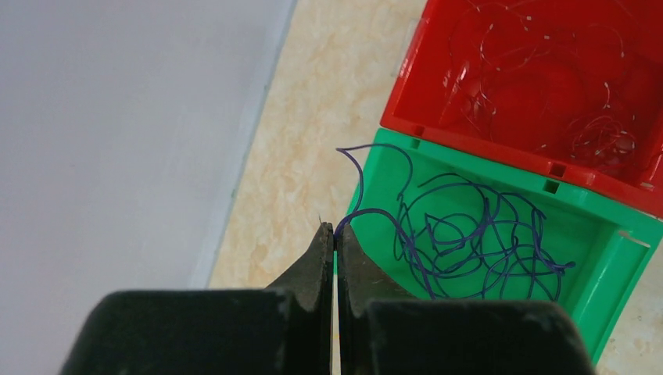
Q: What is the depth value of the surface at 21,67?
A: 0.306 meters
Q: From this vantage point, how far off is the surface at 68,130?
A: 0.346 meters
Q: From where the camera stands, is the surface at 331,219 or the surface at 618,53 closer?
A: the surface at 618,53
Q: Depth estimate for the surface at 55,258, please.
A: 0.375 meters
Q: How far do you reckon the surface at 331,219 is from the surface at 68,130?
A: 0.289 meters
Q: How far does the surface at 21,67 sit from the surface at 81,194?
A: 0.135 meters
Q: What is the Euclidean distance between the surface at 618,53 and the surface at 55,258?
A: 0.555 meters
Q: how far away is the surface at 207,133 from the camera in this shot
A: 0.460 meters
